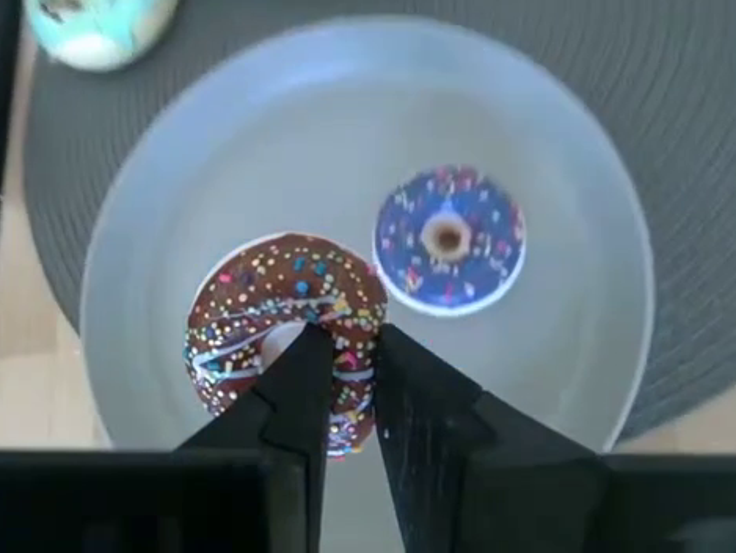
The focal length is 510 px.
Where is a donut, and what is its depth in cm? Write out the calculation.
Position in the image: (449, 230)
Opposite edges: (374, 241), (524, 241)
Size in the image = 524 - 374 = 150 px
Actual size ≈ 4.7 cm
Distance = focal length * actual size / size in the image = 510 * 4.7 / 150 = 16.0 cm
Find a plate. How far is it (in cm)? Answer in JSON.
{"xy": [361, 99], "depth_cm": 20.4}
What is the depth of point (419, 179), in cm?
17.1
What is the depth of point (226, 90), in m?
0.212
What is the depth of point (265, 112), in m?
0.216
